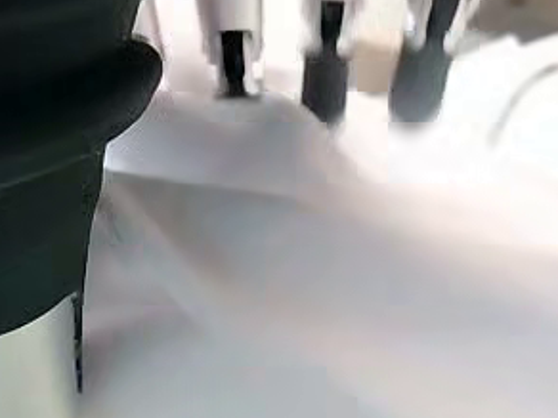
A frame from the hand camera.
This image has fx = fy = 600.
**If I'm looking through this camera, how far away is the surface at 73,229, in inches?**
approximately 2.4 in

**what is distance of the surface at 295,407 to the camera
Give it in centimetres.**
approximately 9.8 cm

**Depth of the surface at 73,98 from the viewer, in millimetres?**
approximately 51 mm

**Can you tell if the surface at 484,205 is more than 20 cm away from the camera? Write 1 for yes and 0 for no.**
0

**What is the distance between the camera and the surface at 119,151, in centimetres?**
approximately 11.0 cm

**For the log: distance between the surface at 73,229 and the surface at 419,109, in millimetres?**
approximately 134 mm

